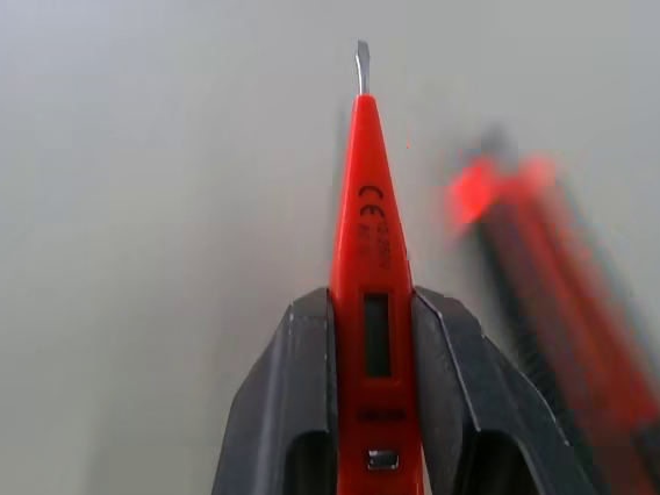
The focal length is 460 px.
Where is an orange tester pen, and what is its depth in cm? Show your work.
Location: (370, 266)
Opposite edges: (333, 299), (410, 297)
Size in the image = √((410 − 333)² + (299 − 297)²) = 77 px
True size ≈ 1.5 cm
Depth = focal length × true size ÷ size in the image = 460 × 1.5 ÷ 77 = 9.0 cm
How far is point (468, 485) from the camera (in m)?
0.064
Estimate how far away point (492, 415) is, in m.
0.061
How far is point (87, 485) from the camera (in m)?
0.083
